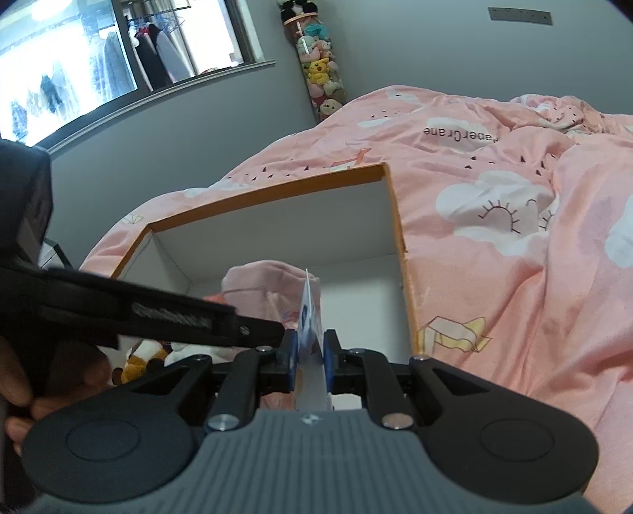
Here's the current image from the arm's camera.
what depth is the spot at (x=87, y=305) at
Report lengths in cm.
Approximately 7.9 centimetres.
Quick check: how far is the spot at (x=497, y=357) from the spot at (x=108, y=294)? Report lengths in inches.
Approximately 10.2 inches.
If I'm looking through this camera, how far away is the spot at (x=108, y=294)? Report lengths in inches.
Approximately 3.4 inches.
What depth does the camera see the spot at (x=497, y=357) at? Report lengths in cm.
Approximately 20.0 centimetres.
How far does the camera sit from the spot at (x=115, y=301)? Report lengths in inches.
Approximately 3.4 inches.
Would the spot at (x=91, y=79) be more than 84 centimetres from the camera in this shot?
Yes.
